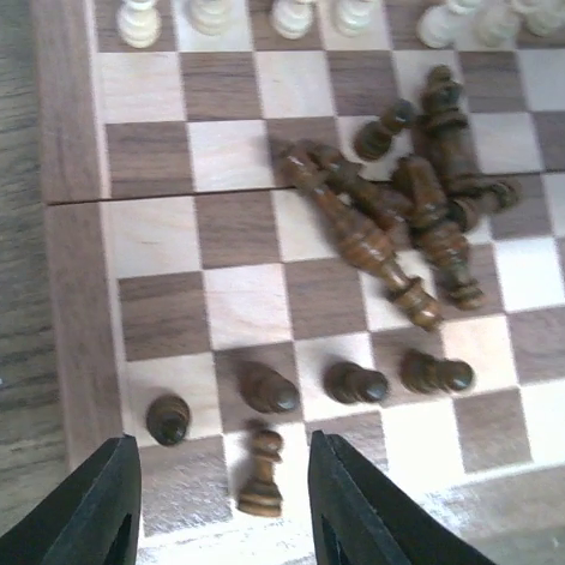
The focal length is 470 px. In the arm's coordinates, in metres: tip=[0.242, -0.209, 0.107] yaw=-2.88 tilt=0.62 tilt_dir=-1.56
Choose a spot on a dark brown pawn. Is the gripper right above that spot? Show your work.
Dark brown pawn: pixel (168, 416)
Going straight down, the gripper lands at: (191, 424)
Error right in the image: about -0.010 m
Error up in the image: about 0.006 m
Image right, in the arm's axes = (cos(yaw), sin(yaw)) = (cos(-2.88), sin(-2.88)) = (-0.966, -0.259)
Image up, in the arm's axes = (-sin(yaw), cos(yaw)) = (0.259, -0.966)
Move = error right * image right + error up * image up = -0.010 * (-0.966, -0.259) + 0.006 * (0.259, -0.966) = (0.011, -0.003) m
Goal = tip + move = (0.242, -0.209) + (0.011, -0.003) = (0.253, -0.212) m
Length of the move = sqrt(0.011^2 + (-0.003)^2) = 0.011 m
Lined up (within 0.02 m)? 0.011 < 0.02, so yes
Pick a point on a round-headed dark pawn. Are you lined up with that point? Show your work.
Round-headed dark pawn: pixel (350, 384)
Going straight down, the gripper lands at: (191, 424)
Error right in the image: about 0.050 m
Error up in the image: about 0.013 m
Image right, in the arm's axes = (cos(yaw), sin(yaw)) = (cos(-2.88), sin(-2.88)) = (-0.966, -0.259)
Image up, in the arm's axes = (-sin(yaw), cos(yaw)) = (0.259, -0.966)
Move = error right * image right + error up * image up = 0.050 * (-0.966, -0.259) + 0.013 * (0.259, -0.966) = (-0.045, -0.026) m
Goal = tip + move = (0.242, -0.209) + (-0.045, -0.026) = (0.197, -0.235) m
Length of the move = sqrt((-0.045)^2 + (-0.026)^2) = 0.052 m
Lined up (within 0.02 m)? 0.052 >= 0.02, so no
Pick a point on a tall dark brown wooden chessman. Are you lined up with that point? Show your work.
Tall dark brown wooden chessman: pixel (259, 498)
Going straight down, the gripper lands at: (191, 424)
Error right in the image: about 0.021 m
Error up in the image: about -0.023 m
Image right, in the arm's axes = (cos(yaw), sin(yaw)) = (cos(-2.88), sin(-2.88)) = (-0.966, -0.259)
Image up, in the arm's axes = (-sin(yaw), cos(yaw)) = (0.259, -0.966)
Move = error right * image right + error up * image up = 0.021 * (-0.966, -0.259) + (-0.023) * (0.259, -0.966) = (-0.026, 0.017) m
Goal = tip + move = (0.242, -0.209) + (-0.026, 0.017) = (0.216, -0.192) m
Length of the move = sqrt((-0.026)^2 + 0.017^2) = 0.031 m
Lined up (within 0.02 m)? 0.031 >= 0.02, so no
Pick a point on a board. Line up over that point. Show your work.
Board: pixel (196, 269)
Going straight down, the gripper lands at: (191, 424)
Error right in the image: about 0.001 m
Error up in the image: about 0.056 m
Image right, in the arm's axes = (cos(yaw), sin(yaw)) = (cos(-2.88), sin(-2.88)) = (-0.966, -0.259)
Image up, in the arm's axes = (-sin(yaw), cos(yaw)) = (0.259, -0.966)
Move = error right * image right + error up * image up = 0.001 * (-0.966, -0.259) + 0.056 * (0.259, -0.966) = (0.014, -0.054) m
Goal = tip + move = (0.242, -0.209) + (0.014, -0.054) = (0.256, -0.263) m
Length of the move = sqrt(0.014^2 + (-0.054)^2) = 0.056 m
Already lined up (within 0.02 m)? 0.056 >= 0.02, so no
